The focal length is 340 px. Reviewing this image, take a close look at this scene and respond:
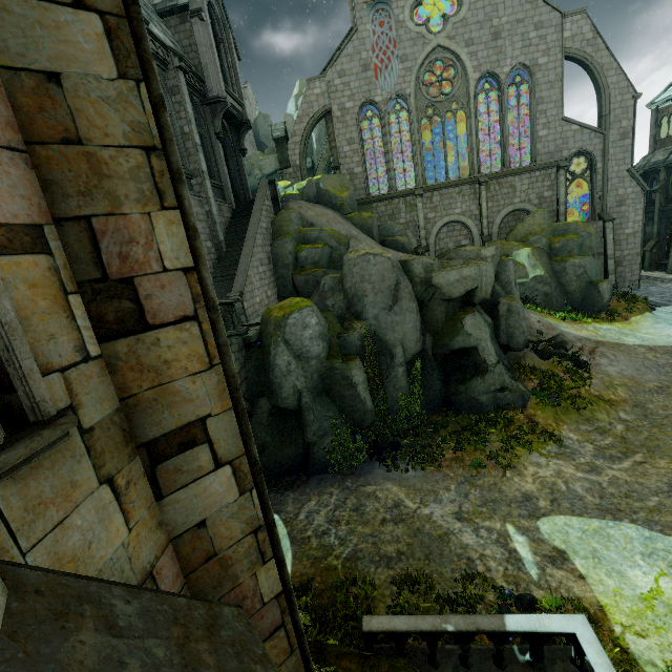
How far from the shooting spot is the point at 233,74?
71.3 ft

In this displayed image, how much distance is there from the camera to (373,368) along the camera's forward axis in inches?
573

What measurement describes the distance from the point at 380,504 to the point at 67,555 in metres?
11.0

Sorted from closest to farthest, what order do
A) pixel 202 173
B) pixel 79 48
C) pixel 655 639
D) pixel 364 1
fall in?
pixel 79 48 → pixel 655 639 → pixel 202 173 → pixel 364 1

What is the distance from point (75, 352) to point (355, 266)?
507 inches

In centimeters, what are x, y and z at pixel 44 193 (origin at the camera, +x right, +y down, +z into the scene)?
(-196, -96, 226)

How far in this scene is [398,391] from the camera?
15.1 m

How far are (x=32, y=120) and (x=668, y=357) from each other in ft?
82.8

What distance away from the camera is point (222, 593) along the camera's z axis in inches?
132

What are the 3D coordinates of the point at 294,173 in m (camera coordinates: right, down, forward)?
(-3.43, -13.41, 27.78)

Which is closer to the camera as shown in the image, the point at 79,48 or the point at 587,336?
the point at 79,48

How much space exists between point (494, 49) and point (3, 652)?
112 ft

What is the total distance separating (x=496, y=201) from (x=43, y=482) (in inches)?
1212

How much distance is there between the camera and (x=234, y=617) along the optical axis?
6.86ft

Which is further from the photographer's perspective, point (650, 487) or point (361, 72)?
point (361, 72)

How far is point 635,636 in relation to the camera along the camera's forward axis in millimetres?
6793

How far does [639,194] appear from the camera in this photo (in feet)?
83.9

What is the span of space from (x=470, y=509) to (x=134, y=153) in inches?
488

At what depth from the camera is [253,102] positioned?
201 feet

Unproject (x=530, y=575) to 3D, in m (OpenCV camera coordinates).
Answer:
(4.86, 5.99, 8.39)

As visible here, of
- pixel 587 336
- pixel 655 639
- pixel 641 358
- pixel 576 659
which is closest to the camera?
pixel 576 659

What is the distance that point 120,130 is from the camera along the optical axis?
2479mm
